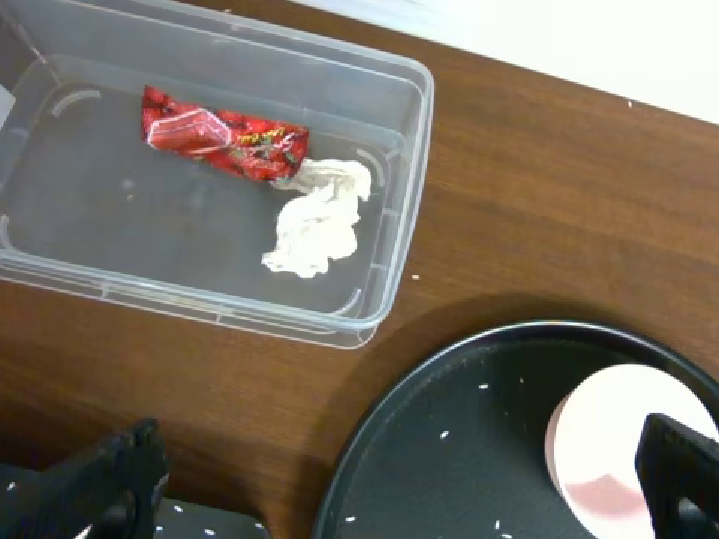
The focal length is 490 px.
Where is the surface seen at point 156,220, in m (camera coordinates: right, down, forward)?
(-0.157, -0.038, 0.397)

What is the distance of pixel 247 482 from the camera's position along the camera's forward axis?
34.4cm

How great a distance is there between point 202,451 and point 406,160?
0.267 meters

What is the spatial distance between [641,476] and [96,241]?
400 millimetres

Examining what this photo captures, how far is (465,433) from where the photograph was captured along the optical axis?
0.353 m

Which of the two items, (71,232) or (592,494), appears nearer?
(592,494)

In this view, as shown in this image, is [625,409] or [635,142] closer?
[625,409]

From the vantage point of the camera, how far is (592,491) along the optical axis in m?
0.316

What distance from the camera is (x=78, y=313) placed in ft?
1.234

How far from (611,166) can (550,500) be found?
0.294 meters

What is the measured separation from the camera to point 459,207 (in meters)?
0.412

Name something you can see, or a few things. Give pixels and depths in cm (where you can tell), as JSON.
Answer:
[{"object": "clear tub", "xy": [15, 256]}, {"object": "red wrapper", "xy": [217, 135], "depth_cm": 39.4}, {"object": "white tissue", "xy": [318, 225], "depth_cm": 36.7}]

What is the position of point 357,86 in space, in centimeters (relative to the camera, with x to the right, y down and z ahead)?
(-0.1, -13.8, 36.6)

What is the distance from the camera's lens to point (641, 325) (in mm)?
385

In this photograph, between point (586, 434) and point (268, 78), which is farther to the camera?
point (268, 78)

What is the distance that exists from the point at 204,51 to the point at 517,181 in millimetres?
274

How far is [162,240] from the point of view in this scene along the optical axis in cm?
39.2

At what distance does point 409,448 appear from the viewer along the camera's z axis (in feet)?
1.145
